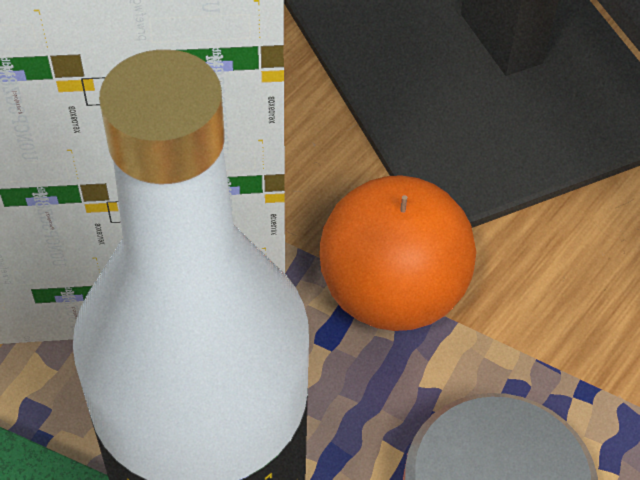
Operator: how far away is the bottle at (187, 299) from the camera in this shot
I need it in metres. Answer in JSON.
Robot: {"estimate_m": 0.343}
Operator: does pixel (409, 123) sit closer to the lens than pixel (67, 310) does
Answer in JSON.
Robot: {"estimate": false}
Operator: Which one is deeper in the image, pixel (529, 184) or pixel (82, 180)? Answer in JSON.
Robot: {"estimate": "pixel (529, 184)"}
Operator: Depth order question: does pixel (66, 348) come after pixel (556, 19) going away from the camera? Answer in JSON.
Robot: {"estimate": false}
